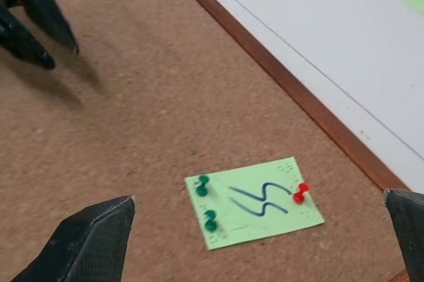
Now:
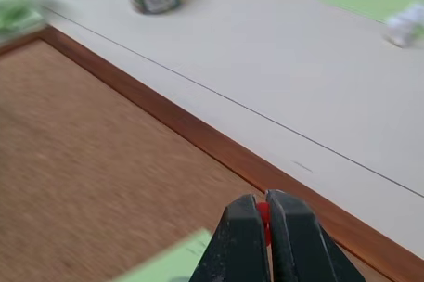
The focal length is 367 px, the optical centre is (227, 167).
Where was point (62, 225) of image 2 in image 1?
[188, 125]
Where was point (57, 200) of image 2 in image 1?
[184, 106]
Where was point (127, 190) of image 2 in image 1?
[236, 114]
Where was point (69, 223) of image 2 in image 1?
[193, 124]
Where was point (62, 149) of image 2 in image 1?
[189, 71]
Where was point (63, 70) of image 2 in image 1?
[189, 8]
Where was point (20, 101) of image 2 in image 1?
[155, 24]
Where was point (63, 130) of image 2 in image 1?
[189, 56]
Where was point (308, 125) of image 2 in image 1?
[375, 106]
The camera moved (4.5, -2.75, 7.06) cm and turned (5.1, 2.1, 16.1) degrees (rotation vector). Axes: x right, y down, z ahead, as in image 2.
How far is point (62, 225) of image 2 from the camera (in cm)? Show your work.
Match in image 1: (188, 125)
Lens distortion: small
Corrected for the turn = (188, 125) rotated by (-5.1, -2.1, -16.1) degrees = (169, 172)
Disparity in x = 169 - 62 = 107 px
Pixels from centre = 169 - 227 = -58 px
Depth = (focal length * move right - pixels from centre * move ahead) / disparity = (367 * 4.5 - (-58) * 7.06) / 107 = (1651.5 - (-409.48)) / 107 = 2060.98 / 107 = 19.3 cm
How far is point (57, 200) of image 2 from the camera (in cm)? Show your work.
Match in image 1: (184, 106)
Lens distortion: small
Corrected for the turn = (184, 106) rotated by (-5.1, -2.1, -16.1) degrees = (160, 155)
Disparity in x = 160 - 57 = 103 px
Pixels from centre = 160 - 227 = -67 px
Depth = (focal length * move right - pixels from centre * move ahead) / disparity = (367 * 4.5 - (-67) * 7.06) / 103 = (1651.5 - (-473.02)) / 103 = 2124.52 / 103 = 20.6 cm
